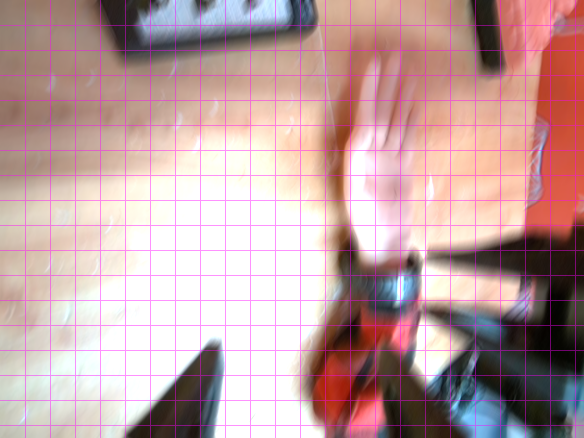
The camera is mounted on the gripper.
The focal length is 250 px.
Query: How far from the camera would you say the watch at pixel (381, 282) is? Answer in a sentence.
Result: The watch at pixel (381, 282) appears at a camera distance of 229 mm.
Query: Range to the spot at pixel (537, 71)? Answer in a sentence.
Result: From where the picture was taken, the spot at pixel (537, 71) is about 481 mm away.
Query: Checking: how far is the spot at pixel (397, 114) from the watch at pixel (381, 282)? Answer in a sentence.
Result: In the real scene, the spot at pixel (397, 114) and the watch at pixel (381, 282) are separated by 156 mm, point to point.
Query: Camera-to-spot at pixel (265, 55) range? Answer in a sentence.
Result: The depth at the spot at pixel (265, 55) is 195 mm.
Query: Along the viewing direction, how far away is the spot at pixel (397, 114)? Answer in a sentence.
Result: From the viewpoint of this photo, the spot at pixel (397, 114) is 242 mm away.
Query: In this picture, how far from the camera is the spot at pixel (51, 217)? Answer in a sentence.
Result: The depth of the spot at pixel (51, 217) is 146 mm.
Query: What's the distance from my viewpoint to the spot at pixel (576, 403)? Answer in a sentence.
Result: The image puts the spot at pixel (576, 403) at a depth of 144 mm.
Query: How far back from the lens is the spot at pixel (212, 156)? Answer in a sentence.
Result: Along the camera's viewing axis, the spot at pixel (212, 156) is 186 mm out.
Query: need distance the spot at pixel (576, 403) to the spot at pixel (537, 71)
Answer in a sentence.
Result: The distance from the spot at pixel (576, 403) to the spot at pixel (537, 71) is 607 mm.
